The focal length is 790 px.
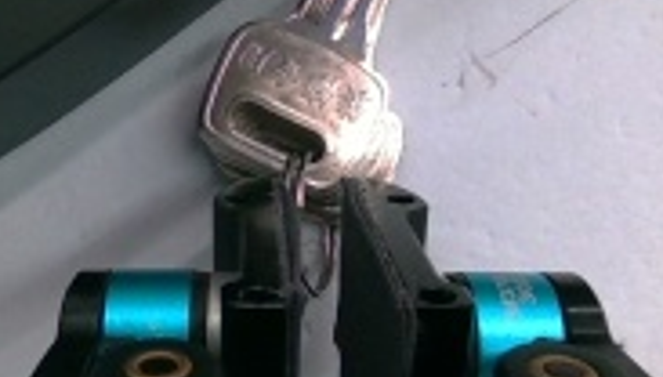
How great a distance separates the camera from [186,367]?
0.066 m

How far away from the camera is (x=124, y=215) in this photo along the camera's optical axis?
0.372ft

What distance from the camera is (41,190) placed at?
0.366ft

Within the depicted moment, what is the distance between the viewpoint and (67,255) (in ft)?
0.365

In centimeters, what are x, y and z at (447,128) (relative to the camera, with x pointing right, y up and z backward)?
(1.7, 0.9, -12.4)

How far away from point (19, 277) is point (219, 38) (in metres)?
0.046

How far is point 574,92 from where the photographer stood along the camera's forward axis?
12.9 cm

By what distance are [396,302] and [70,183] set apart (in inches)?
2.31

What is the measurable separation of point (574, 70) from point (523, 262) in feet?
0.103

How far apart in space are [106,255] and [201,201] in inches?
0.63

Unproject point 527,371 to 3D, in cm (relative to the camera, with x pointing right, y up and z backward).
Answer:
(1.7, -1.6, -7.2)

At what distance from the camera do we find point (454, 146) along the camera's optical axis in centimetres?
12.4

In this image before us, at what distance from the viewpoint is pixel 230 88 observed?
0.332 ft

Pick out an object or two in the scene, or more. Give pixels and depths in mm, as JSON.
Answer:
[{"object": "keys", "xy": [320, 96], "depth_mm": 97}]

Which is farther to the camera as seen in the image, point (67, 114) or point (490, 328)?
point (67, 114)

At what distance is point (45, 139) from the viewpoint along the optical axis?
113 millimetres

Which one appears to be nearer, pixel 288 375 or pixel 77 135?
pixel 288 375
